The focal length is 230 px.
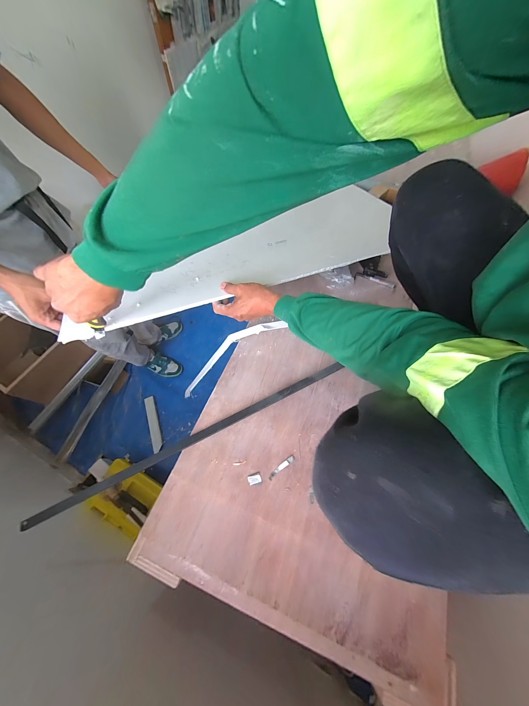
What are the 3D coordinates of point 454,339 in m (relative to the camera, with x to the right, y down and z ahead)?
(0.196, -0.013, 0.233)

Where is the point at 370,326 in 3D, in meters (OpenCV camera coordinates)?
(0.151, -0.037, 0.323)

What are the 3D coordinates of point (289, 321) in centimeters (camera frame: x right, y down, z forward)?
(4.7, -5.6, 41.5)

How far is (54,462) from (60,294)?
1.173 meters

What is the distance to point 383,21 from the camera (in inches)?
4.73

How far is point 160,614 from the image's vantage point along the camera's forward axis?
27.94 inches

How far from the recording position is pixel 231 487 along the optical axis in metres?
0.503

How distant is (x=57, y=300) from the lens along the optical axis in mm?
326

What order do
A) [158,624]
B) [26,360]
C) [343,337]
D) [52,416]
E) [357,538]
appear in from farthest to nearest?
[26,360]
[52,416]
[158,624]
[343,337]
[357,538]

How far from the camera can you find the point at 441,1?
4.39 inches

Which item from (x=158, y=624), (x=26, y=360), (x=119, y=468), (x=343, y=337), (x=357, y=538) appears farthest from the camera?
(x=26, y=360)

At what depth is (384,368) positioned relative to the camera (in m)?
0.277

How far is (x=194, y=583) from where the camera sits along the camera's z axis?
43.6 cm

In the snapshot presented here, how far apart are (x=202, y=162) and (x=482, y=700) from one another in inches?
34.45

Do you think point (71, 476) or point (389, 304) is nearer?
point (389, 304)

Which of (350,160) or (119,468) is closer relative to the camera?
(350,160)

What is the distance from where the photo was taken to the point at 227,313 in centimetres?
50.6

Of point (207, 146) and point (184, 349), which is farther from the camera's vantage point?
point (184, 349)

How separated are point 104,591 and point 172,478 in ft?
1.828

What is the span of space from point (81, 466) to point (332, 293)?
4.478 feet

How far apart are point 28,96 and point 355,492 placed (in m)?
1.100

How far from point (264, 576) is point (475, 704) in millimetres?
391

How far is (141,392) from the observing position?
51.13 inches
